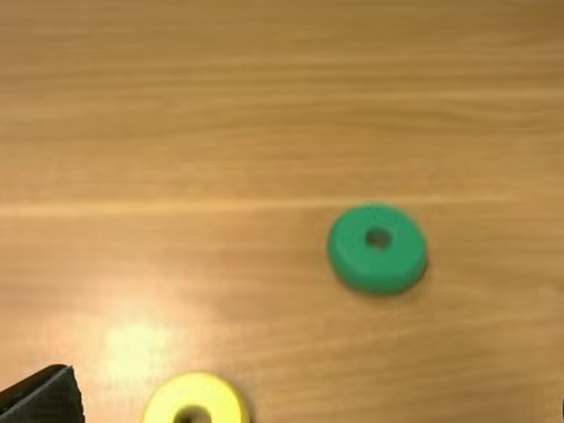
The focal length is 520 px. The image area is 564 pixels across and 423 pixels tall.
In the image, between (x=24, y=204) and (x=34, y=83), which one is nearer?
(x=24, y=204)

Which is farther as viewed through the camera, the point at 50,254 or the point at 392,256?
the point at 50,254

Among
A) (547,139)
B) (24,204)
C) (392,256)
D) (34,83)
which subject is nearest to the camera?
(392,256)

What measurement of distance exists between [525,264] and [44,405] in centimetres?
29.2

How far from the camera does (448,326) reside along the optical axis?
0.908ft

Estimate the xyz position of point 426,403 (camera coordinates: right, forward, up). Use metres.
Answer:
(0.072, 0.250, -0.096)

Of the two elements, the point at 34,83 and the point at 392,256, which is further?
the point at 34,83

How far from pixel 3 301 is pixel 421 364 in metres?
0.23

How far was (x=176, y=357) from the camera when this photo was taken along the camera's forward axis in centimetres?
26.5

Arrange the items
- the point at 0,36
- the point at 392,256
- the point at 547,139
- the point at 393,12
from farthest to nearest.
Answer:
the point at 393,12, the point at 0,36, the point at 547,139, the point at 392,256

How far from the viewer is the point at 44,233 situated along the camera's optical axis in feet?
1.03

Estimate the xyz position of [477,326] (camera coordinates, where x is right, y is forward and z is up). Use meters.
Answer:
(0.108, 0.277, -0.064)

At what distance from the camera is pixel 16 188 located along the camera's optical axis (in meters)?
0.34

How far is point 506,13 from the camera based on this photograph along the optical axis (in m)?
0.49

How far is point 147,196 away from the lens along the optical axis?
1.094 feet

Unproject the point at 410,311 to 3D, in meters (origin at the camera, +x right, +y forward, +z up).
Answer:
(0.072, 0.282, -0.056)

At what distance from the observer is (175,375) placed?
25.9 cm

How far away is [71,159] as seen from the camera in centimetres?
35.3

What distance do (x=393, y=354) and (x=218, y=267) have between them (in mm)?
109

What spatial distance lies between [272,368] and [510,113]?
27.5 cm

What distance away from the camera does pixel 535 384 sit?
10.06 inches

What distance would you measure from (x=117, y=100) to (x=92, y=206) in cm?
10.3

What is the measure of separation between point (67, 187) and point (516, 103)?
1.109 ft
